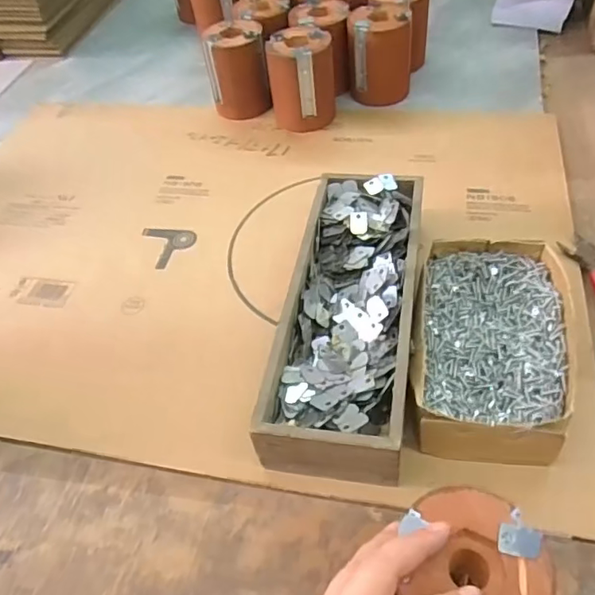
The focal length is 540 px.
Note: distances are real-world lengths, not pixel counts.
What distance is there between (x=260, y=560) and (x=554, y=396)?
0.233 meters

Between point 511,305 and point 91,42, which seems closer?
point 511,305

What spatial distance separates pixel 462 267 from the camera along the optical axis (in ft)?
1.527

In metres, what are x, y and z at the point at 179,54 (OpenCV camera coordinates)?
(-0.184, -0.380, 0.845)

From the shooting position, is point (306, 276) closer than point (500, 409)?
No

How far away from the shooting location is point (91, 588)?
14.87 inches

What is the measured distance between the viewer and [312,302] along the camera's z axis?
44.5 centimetres

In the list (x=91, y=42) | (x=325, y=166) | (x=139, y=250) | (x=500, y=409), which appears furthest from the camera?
(x=91, y=42)

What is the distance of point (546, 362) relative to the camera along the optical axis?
0.390 meters

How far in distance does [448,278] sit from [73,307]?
355 millimetres

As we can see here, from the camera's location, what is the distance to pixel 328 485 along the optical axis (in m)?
0.398

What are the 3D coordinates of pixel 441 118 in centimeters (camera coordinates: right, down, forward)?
(18.0, -22.5, 67.7)

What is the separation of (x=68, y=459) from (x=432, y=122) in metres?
0.546

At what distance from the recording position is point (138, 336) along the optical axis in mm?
498

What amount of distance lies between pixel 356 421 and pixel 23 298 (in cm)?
36.7

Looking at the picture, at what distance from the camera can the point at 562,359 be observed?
38.9 cm

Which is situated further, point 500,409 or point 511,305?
point 511,305

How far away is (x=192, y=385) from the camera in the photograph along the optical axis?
1.494 ft

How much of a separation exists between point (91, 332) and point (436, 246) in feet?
1.060

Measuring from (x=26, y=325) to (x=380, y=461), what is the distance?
0.359m

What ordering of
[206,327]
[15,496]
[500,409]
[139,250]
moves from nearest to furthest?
[500,409], [15,496], [206,327], [139,250]

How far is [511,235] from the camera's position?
53.8 centimetres

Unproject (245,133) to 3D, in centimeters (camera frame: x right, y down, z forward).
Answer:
(-6.7, -21.2, 69.8)
